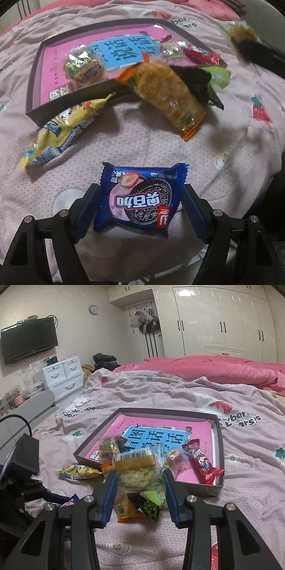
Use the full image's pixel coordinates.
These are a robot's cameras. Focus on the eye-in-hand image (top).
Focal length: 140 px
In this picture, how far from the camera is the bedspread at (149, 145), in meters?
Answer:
0.135 m
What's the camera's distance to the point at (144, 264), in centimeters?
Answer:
9.0 cm
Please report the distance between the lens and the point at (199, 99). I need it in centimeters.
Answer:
12.9 cm
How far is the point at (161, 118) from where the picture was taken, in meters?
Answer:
0.148 m
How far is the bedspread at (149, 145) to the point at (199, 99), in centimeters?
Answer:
7.2 cm
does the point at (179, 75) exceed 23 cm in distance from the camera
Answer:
nope
